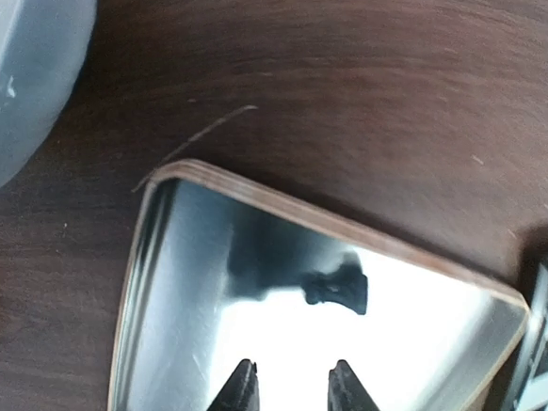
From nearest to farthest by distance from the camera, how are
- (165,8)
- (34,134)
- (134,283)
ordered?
(34,134) → (165,8) → (134,283)

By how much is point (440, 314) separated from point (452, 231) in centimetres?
3.8

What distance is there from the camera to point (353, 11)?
0.097 metres

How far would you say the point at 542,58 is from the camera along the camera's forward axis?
0.096m

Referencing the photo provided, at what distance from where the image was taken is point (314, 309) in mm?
121

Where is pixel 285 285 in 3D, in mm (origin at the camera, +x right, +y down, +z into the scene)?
(4, 31, 118)

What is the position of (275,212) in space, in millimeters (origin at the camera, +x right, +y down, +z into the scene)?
(1, 2, 112)

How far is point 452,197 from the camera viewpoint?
0.111m

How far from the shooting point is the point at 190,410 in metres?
0.136

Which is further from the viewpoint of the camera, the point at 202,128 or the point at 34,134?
the point at 202,128

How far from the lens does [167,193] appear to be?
112 millimetres

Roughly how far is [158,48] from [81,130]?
0.144 feet

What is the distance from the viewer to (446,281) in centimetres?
11.8

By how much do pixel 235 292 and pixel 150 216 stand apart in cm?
4.4

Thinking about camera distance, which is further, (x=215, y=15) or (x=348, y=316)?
(x=348, y=316)

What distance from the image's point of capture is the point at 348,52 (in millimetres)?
100

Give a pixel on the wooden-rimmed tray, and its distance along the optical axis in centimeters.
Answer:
(263, 205), 11.2 centimeters

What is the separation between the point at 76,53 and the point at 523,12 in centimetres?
17.1
